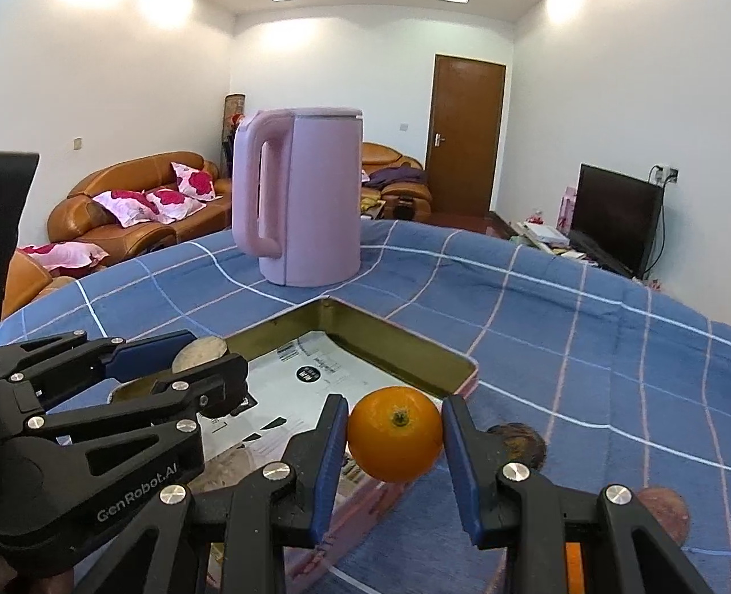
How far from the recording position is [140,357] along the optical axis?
0.148m

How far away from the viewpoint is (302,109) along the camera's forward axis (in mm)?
342

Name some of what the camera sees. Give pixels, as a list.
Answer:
- disc (200, 357)

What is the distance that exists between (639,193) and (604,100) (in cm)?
94.0

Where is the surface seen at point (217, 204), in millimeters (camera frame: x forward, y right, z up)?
(2644, -1225, 763)

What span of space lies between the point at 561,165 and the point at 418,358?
279.1 centimetres

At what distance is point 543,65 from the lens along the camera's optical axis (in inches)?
97.83

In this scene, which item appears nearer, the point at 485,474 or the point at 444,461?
the point at 485,474

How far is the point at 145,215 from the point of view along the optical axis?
189.8cm

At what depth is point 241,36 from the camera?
3.471 m

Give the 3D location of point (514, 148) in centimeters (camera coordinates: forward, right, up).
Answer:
(346.3, 165.4, 170.9)

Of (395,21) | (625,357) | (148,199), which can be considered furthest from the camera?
(395,21)

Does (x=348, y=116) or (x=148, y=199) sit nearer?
(x=348, y=116)

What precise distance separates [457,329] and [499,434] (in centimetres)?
16.2

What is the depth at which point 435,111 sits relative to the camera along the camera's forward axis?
376.2 cm

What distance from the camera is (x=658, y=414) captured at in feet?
0.717

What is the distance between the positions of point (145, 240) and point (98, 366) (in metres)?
1.985

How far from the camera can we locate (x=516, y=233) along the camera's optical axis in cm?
326.6
